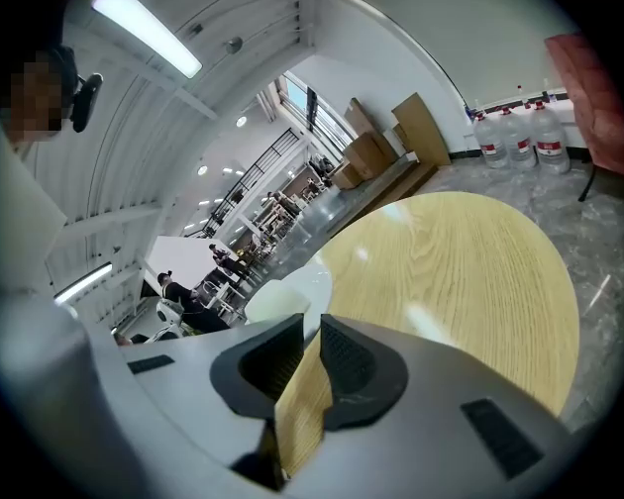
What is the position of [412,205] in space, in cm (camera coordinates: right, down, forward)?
(23.9, -10.3, 30.9)

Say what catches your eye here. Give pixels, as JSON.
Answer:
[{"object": "table", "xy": [461, 272]}, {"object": "plate", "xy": [291, 287]}]

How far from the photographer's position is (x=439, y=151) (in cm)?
137.8

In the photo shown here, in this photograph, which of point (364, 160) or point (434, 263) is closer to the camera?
point (434, 263)

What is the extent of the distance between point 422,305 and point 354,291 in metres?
0.126

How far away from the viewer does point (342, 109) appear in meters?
2.242

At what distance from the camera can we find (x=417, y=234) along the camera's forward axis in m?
0.244

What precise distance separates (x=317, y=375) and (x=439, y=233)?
0.294 metres

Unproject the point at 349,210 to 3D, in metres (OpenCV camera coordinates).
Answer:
(0.561, -0.590, 2.187)

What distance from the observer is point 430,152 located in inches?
59.73

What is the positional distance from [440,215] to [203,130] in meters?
2.881

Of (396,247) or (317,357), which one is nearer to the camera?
(317,357)

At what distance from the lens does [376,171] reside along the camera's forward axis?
2.235m

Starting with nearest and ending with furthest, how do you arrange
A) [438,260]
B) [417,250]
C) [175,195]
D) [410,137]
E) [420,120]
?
[438,260] < [417,250] < [420,120] < [410,137] < [175,195]

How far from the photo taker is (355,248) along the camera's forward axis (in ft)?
1.222

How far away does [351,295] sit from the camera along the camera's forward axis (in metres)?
0.265

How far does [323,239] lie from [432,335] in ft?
7.750

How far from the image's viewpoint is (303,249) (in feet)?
8.275
